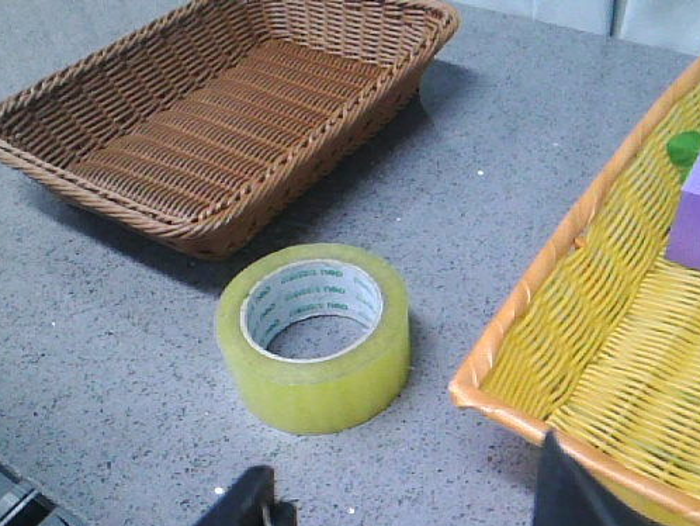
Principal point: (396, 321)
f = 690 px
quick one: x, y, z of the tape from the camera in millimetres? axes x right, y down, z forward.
(-37, 39, 367)

